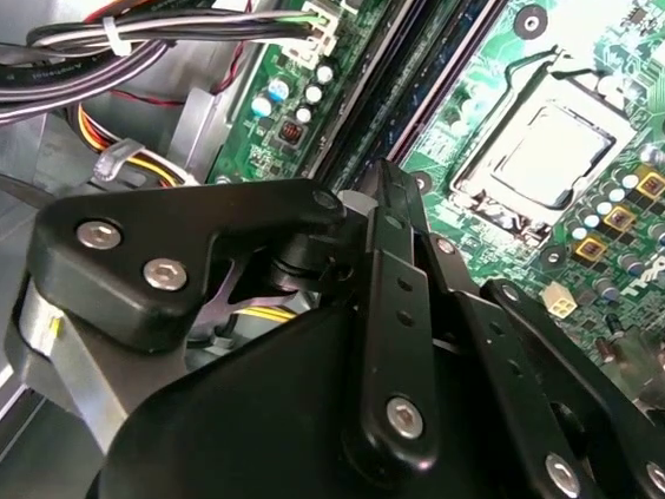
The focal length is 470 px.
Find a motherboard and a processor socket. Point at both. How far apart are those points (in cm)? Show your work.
Motherboard: at (572, 162), depth ≈ 18.9 cm
Processor socket: at (553, 135), depth ≈ 18.4 cm
Difference in the image plane ≈ 1.4 cm
Depth difference = 18.9 - 18.4 = 0.5 cm
Distance = √(difference in the image plane² + depth difference²) = √(1.4² + 0.5²) = 1.5 cm
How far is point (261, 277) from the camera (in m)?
0.11
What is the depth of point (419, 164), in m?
0.20
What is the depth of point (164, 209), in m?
0.09
